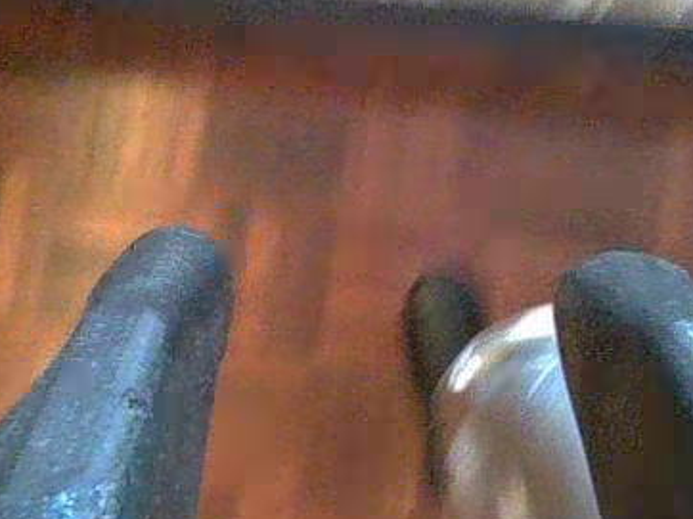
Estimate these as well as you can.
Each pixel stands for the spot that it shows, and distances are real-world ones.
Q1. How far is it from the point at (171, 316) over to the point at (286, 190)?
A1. Approx. 61.0 cm

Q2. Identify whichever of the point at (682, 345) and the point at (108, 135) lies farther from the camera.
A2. The point at (108, 135)

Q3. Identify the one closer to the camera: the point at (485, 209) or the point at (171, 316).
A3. The point at (171, 316)

